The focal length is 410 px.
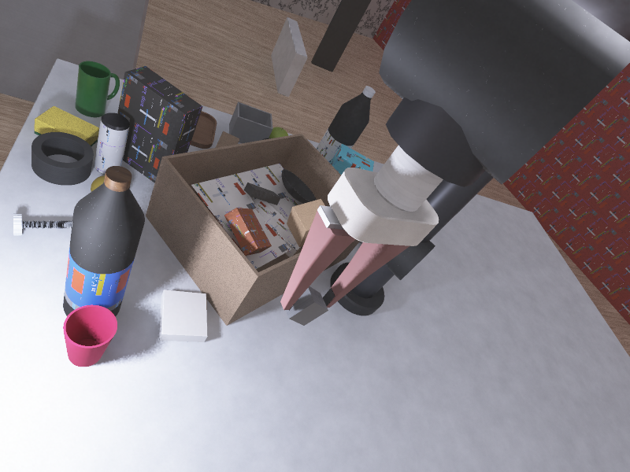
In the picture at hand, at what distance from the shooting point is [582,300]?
1565 millimetres

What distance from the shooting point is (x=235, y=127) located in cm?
116.9

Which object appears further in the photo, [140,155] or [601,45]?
[140,155]

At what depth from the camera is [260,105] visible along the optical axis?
281.1 centimetres

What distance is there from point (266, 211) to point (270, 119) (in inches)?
16.76

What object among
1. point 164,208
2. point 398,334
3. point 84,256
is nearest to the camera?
point 84,256

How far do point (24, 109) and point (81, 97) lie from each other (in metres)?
1.187

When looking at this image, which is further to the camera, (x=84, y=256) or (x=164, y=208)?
(x=164, y=208)

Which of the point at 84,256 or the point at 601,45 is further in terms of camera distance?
the point at 84,256

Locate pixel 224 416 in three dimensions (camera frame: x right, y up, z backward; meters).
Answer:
(-0.153, -0.303, -0.695)

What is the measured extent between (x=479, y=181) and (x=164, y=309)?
62.4 centimetres

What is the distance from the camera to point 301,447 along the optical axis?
2.367 ft

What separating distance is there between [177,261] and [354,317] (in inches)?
16.53

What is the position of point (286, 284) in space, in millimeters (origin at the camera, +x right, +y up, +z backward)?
(-61, -102, -874)

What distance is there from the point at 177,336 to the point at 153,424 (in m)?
0.145

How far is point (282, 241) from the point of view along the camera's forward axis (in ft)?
2.904

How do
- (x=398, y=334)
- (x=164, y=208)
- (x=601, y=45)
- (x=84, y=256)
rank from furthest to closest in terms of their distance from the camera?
(x=398, y=334)
(x=164, y=208)
(x=84, y=256)
(x=601, y=45)

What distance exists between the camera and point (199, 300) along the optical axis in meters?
0.786

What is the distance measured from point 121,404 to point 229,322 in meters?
0.230

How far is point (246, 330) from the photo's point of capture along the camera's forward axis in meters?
0.821

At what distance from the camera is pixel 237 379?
74.7 cm

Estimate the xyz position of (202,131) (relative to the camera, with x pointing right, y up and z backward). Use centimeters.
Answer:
(-31.4, 29.2, -115.9)

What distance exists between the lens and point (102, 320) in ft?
2.112
